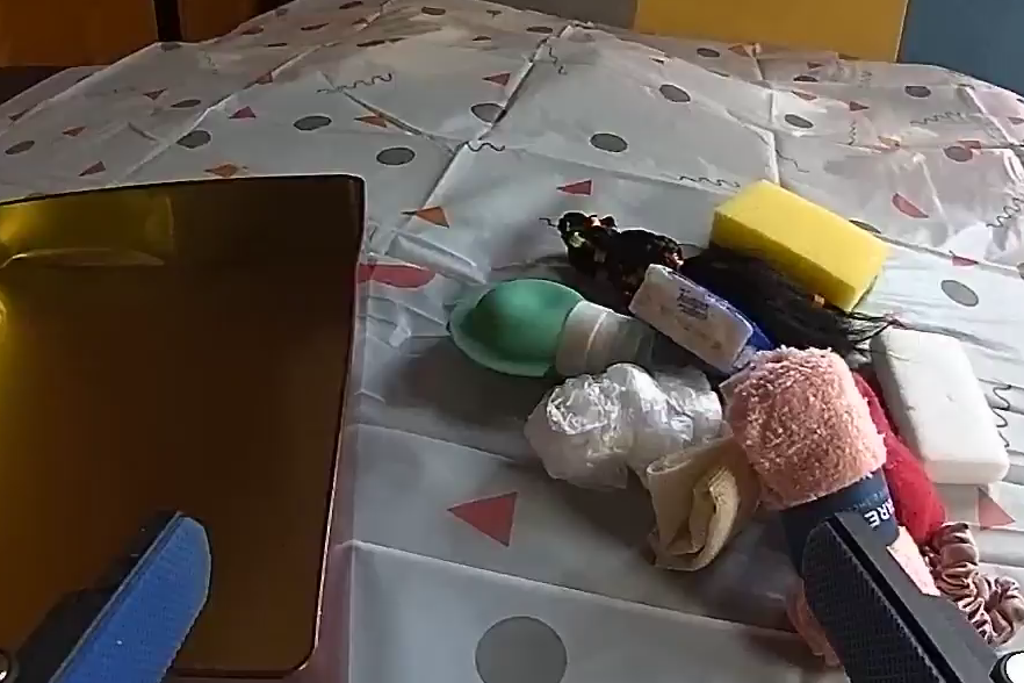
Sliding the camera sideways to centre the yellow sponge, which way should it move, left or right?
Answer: Right
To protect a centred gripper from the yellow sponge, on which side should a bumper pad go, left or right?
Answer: Right
